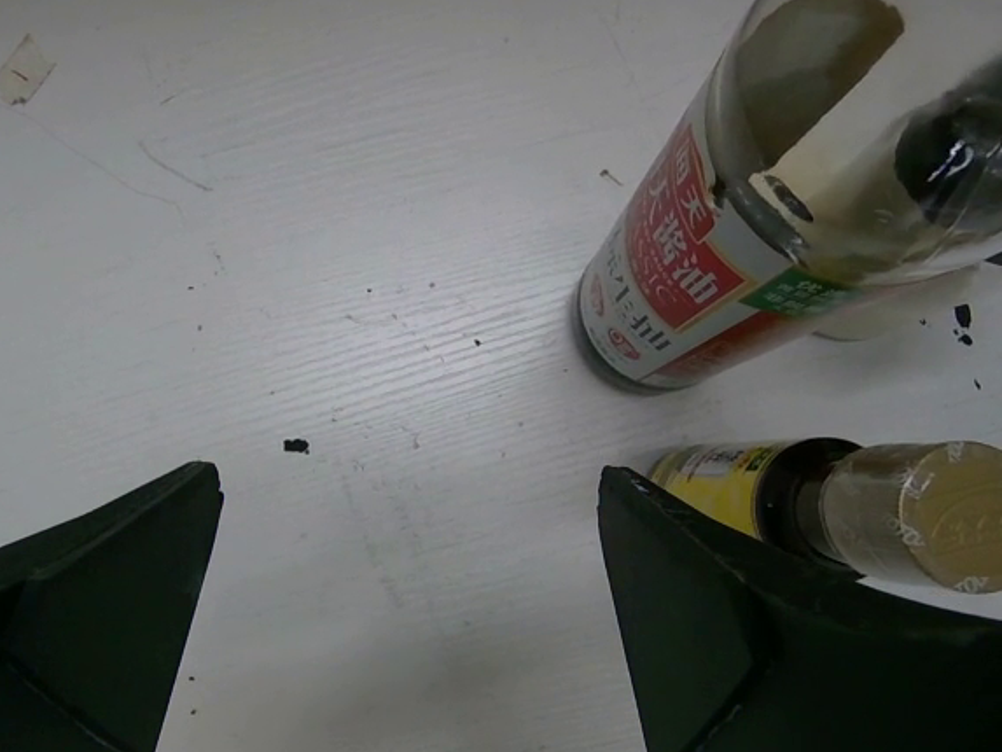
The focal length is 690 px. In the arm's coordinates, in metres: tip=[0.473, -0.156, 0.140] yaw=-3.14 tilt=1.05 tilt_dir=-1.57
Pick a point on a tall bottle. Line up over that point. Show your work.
Tall bottle: at (824, 179)
Spot straight below the gripper: (418, 497)
Offset right in the picture ~ 0.076 m
Offset up in the picture ~ 0.051 m
Picture right, in the arm's axes = (cos(yaw), sin(yaw)) = (cos(-3.14), sin(-3.14)) = (-1.000, -0.002)
Picture up, in the arm's axes = (-sin(yaw), cos(yaw)) = (0.002, -1.000)
Move = offset right * picture right + offset up * picture up = 0.076 * (-1.000, -0.002) + 0.051 * (0.002, -1.000) = (-0.076, -0.051) m
Goal = tip + move = (0.473, -0.156) + (-0.076, -0.051) = (0.397, -0.207) m
Length of the move = sqrt((-0.076)**2 + (-0.051)**2) = 0.092 m
Already lined up (within 0.02 m)? 0.092 >= 0.02, so no
